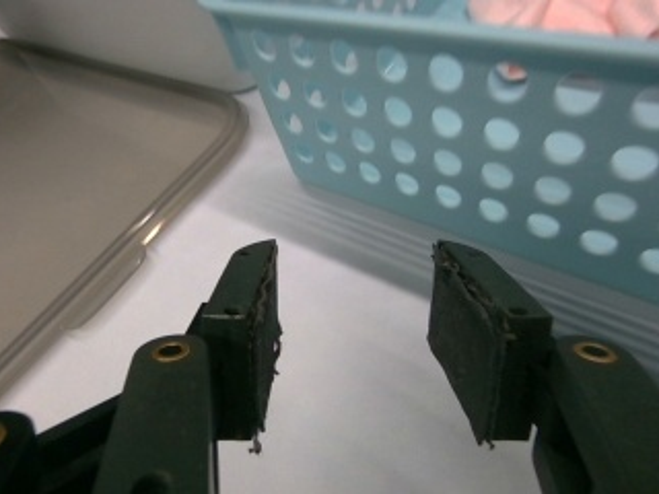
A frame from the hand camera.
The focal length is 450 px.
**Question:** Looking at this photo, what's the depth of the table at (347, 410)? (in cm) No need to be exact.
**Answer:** about 13 centimetres

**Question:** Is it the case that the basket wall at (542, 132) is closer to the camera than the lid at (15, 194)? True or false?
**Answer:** true

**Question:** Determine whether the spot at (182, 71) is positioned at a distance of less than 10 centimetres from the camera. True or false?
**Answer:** false

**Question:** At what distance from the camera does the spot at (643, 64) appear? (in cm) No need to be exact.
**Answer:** about 8 centimetres

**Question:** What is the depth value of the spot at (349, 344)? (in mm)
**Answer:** about 145 millimetres

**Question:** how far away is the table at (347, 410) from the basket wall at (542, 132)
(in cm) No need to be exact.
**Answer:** about 9 centimetres

